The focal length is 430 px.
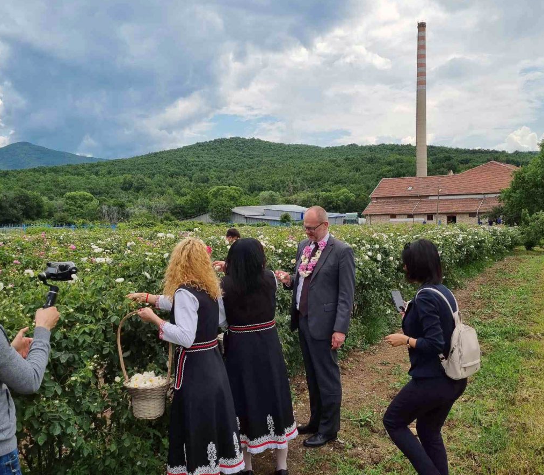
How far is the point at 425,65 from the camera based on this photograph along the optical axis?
6355 centimetres

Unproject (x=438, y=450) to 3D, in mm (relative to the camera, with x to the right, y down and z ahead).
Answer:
(1120, 1435, 2899)

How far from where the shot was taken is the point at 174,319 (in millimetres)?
2684

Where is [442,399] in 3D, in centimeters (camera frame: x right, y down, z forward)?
(108, 103, 273)

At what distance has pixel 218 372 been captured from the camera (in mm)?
2815

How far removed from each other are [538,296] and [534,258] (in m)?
11.7

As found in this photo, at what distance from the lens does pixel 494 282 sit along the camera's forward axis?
520 inches

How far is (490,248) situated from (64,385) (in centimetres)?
1898

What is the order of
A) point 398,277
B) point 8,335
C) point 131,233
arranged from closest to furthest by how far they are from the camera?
point 8,335
point 398,277
point 131,233

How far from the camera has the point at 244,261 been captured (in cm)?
307

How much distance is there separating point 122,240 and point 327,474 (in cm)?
724

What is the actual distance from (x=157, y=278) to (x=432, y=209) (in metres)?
52.3

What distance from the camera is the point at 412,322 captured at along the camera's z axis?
2.89 meters

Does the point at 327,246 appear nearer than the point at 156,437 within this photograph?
No

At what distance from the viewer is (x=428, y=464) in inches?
110

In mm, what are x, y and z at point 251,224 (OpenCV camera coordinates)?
(-2898, -1771, 59559)

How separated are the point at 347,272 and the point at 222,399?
1.56 meters

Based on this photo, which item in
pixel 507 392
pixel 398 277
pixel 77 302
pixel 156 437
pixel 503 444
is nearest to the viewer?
pixel 77 302

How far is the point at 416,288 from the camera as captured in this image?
970cm

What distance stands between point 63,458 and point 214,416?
0.94m

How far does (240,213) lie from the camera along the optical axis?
7568 centimetres

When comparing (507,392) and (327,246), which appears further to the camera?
(507,392)
